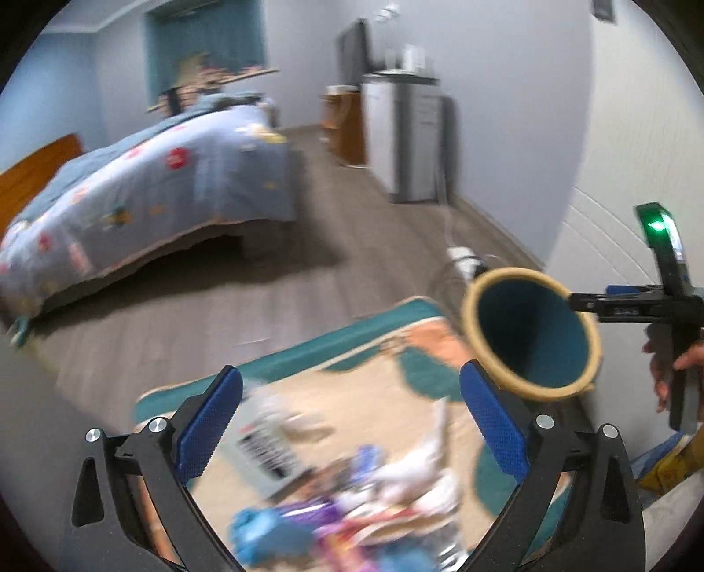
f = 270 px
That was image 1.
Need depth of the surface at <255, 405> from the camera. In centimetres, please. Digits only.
26.8
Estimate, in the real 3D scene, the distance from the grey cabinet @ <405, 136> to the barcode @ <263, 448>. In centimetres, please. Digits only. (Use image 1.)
116.0
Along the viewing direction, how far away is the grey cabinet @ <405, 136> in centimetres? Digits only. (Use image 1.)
100.0
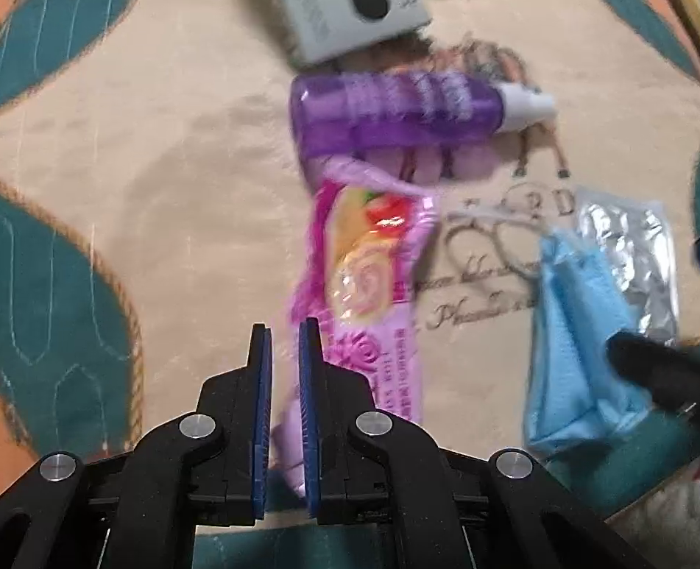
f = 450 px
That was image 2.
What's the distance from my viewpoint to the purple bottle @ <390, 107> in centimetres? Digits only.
15.9
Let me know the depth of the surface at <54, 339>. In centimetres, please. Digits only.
14.5
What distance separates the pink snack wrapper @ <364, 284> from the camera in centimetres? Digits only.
14.9
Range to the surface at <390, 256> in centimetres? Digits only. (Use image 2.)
15.2
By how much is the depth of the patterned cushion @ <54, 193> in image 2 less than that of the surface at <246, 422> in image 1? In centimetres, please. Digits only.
10.1
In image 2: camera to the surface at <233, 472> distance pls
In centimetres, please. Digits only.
7.2
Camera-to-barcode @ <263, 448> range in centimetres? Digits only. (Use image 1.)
24.9
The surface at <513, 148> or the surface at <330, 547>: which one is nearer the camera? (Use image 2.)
surface at <330, 547>
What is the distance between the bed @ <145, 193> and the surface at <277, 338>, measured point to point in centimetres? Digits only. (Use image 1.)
66.5
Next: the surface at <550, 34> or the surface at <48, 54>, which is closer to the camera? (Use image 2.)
surface at <48, 54>
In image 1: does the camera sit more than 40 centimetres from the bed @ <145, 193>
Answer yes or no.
Yes.
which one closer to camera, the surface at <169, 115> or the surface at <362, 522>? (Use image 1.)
surface at <362, 522>
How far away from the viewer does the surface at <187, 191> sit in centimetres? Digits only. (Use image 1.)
69.7
